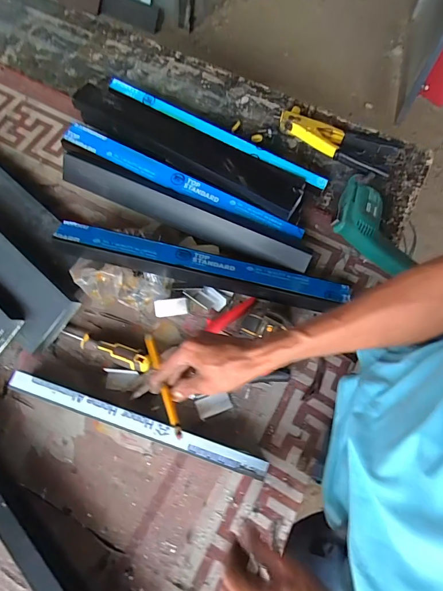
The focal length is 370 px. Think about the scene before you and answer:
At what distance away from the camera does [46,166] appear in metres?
0.684

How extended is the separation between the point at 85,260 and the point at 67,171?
8.10 inches

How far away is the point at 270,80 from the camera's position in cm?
244.6

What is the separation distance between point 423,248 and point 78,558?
1480mm

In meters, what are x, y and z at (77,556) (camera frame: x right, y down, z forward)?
(-0.177, 0.320, 0.452)

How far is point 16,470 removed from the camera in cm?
49.2

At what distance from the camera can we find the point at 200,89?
2.549 ft

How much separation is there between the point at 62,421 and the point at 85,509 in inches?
4.68

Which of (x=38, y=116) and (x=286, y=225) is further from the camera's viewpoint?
(x=38, y=116)

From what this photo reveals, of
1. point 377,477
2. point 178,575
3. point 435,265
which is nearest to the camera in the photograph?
point 377,477

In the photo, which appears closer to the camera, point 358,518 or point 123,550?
point 358,518

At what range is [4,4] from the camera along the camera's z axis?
0.852 meters

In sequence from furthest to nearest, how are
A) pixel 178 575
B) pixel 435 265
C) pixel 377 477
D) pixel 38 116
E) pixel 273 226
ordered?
1. pixel 38 116
2. pixel 273 226
3. pixel 178 575
4. pixel 435 265
5. pixel 377 477

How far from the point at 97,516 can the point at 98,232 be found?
15.56 inches

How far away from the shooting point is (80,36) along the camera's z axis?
828 millimetres

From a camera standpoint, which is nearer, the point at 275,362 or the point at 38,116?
the point at 275,362

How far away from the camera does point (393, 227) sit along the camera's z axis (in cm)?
65.8

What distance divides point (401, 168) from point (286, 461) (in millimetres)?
569

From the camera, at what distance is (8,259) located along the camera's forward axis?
1.829 feet

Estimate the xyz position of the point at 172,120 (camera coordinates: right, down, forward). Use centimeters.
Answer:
(-9.2, -32.8, 68.7)

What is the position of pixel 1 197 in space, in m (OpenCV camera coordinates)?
(-0.372, -0.166, 0.621)

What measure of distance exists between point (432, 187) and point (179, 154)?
1.408 metres

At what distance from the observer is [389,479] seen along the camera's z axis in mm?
311
